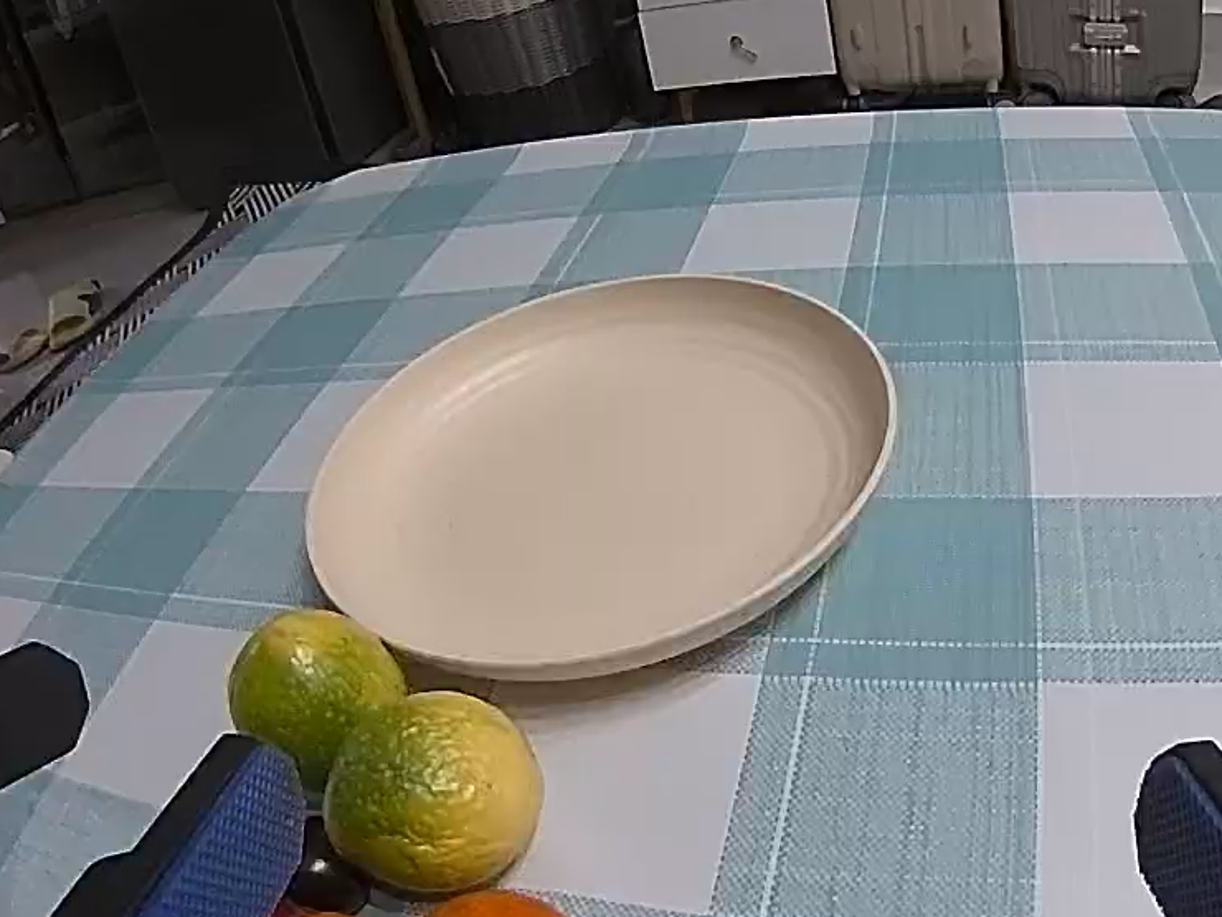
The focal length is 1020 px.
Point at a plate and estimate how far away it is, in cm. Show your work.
Location: (603, 473)
Edge pixels: (309, 559), (894, 399)
Size in the image = √((894 − 309)² + (559 − 399)²) = 606 px
Real size ≈ 19.9 cm
Depth = focal length × real size ÷ size in the image = 1020 × 19.9 ÷ 606 = 33.5 cm
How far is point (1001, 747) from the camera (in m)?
0.251
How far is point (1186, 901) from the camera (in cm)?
9.4
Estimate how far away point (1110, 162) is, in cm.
51.7
